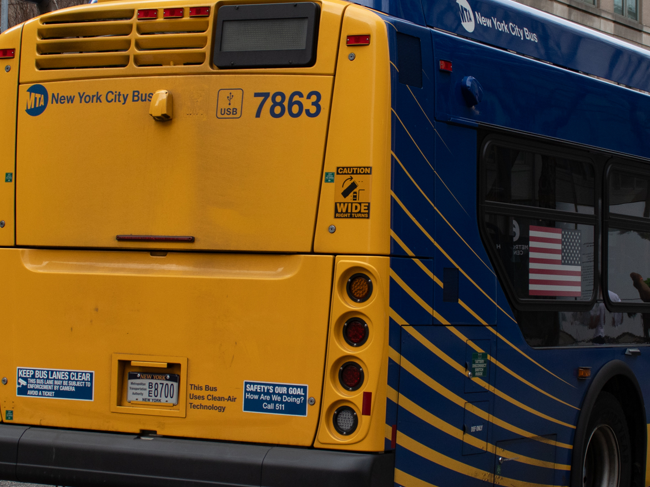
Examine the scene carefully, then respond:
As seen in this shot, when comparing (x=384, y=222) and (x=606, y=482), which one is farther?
(x=606, y=482)

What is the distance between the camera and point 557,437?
22.9ft

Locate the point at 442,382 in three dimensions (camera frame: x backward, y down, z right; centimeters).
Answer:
(-604, 68, 57)

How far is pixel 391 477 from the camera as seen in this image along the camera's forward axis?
224 inches

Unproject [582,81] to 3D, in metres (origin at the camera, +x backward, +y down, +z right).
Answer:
(-7.40, -0.98, 1.56)

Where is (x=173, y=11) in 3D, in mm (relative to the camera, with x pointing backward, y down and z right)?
(-6338, -1171, -759)

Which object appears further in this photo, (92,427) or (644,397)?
(644,397)

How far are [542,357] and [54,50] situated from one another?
3.11 m

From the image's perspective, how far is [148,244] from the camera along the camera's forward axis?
247 inches

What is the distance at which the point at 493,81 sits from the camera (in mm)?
6580

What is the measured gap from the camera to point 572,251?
7.16 meters

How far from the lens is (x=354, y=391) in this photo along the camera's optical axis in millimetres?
5721

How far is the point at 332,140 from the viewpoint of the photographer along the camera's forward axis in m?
5.86

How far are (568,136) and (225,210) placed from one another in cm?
223

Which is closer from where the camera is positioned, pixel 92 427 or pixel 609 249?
pixel 92 427

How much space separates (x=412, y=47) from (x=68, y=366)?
93.8 inches

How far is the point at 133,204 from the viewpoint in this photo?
6318 mm

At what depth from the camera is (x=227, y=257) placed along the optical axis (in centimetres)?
609

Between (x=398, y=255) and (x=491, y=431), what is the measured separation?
47.9 inches

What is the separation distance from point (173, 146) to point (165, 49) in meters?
0.51

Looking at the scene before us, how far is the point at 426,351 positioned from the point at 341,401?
0.51 m
